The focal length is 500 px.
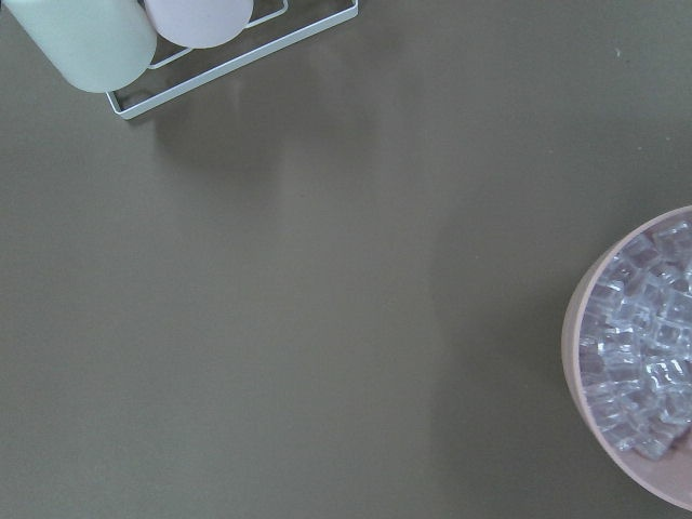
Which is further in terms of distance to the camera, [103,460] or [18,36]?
[18,36]

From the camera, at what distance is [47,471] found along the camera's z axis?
0.419 meters

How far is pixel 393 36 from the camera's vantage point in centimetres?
43.3

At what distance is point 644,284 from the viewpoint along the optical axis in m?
0.355

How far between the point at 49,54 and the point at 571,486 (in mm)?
492

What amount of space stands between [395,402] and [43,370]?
297 millimetres

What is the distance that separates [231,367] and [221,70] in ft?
0.824

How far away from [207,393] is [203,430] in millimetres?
31

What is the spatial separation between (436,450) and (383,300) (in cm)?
12.9

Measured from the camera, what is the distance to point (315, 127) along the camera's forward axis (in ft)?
1.410

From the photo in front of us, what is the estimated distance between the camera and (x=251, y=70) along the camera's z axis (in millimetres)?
435

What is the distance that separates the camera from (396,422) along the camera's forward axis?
412mm

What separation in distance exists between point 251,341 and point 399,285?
0.132m

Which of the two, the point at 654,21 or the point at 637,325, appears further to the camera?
the point at 654,21

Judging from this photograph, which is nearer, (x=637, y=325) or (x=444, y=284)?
(x=637, y=325)

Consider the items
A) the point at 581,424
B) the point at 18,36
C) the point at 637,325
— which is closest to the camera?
the point at 637,325

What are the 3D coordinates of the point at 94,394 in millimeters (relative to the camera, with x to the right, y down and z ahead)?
(-211, 111, 422)

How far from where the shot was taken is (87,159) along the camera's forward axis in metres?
0.435

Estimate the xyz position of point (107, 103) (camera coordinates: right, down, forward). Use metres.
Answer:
(-0.208, -0.139, 0.438)

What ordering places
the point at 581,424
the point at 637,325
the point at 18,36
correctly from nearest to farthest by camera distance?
the point at 637,325
the point at 581,424
the point at 18,36

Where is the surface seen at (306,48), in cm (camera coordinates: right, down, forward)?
(-3.5, -18.5, 43.5)

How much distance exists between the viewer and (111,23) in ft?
1.014

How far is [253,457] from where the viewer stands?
16.29 inches
